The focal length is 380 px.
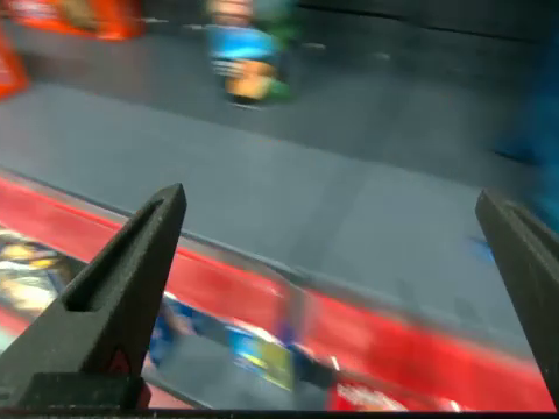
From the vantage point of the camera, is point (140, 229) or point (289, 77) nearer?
point (140, 229)

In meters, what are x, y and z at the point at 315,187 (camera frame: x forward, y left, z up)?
(0.299, -0.029, 0.017)

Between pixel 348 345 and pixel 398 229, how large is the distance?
0.086 meters

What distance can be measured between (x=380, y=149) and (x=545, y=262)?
25.7 centimetres

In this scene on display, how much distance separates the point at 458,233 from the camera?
10.12 inches

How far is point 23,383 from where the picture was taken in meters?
0.065

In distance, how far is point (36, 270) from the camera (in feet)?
1.954

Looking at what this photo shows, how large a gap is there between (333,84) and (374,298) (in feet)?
0.887

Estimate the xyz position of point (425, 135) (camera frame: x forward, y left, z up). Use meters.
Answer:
(0.345, -0.137, 0.069)

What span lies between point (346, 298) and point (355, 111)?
0.213 metres

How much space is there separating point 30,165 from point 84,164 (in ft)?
0.148

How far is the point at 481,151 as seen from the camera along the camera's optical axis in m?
0.323

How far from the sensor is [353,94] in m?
0.402

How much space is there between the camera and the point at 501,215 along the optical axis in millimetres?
104

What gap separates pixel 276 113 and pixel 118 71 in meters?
0.207

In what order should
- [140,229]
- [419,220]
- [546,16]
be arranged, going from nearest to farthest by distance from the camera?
1. [140,229]
2. [419,220]
3. [546,16]

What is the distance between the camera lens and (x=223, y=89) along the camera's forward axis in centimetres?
41.3

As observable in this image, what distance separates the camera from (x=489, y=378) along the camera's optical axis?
219 mm

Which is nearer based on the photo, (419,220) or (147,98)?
(419,220)

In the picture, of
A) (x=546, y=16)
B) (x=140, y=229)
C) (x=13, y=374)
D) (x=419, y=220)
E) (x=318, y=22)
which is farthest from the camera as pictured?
(x=318, y=22)

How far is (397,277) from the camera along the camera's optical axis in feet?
0.771

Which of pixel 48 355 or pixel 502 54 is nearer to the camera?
pixel 48 355

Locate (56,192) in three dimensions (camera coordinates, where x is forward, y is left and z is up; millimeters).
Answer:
(315, 177, 13)
